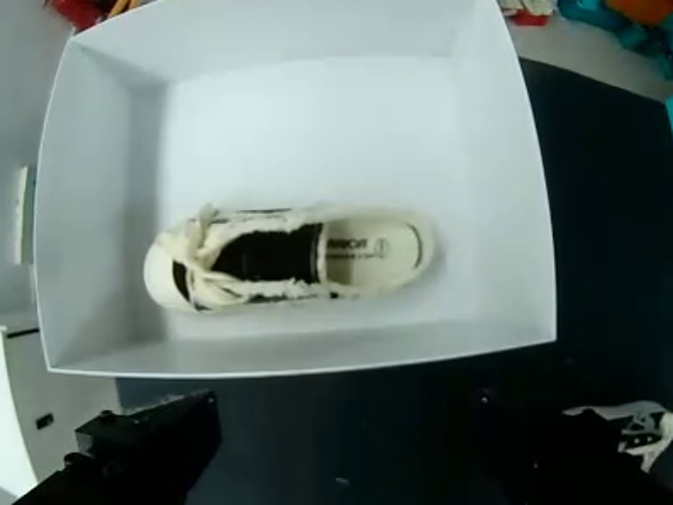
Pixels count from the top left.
What's the range from the camera to point x=148, y=161? Roughly is fine. Say it as you would aloud.

Thirty-five centimetres

Let me know the depth of point x=543, y=382. Roughly is fine. Say it as you would aloud.

Thirty-three centimetres

What's the depth to point x=545, y=107? Roughly is fine. Say it as you would aloud.

Thirty-five centimetres

What's the camera's distance to point x=358, y=470? Roughly is fine. Say it as you would aloud.

Thirty-three centimetres

What's the distance to point x=165, y=275 from the camera position? Roughly is fine. Say it as you would aloud.

Twenty-nine centimetres

Camera-to-point x=66, y=331 range? Roughly is fine. Say it as you would aloud.

Twenty-four centimetres

What's the distance from my viewpoint to point x=411, y=344? Roughly is fine. Say it as you would aloud.

Twenty-five centimetres

Work out how far point x=66, y=331 is from point x=165, y=275. Roughly is fine. Say it as you would aloud.

Eleven centimetres

